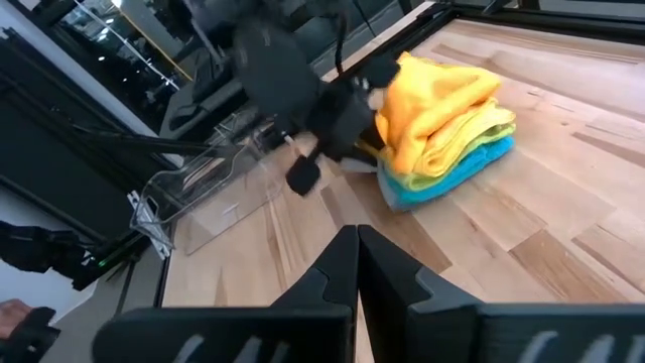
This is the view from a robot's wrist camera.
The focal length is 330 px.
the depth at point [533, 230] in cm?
29.0
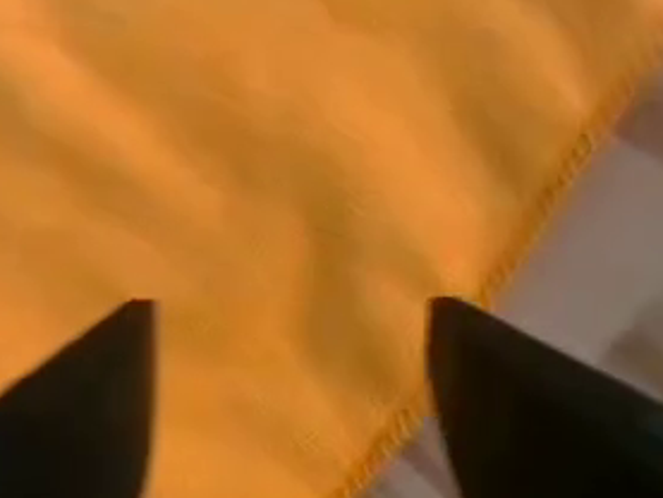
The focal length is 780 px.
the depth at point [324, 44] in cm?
19.9
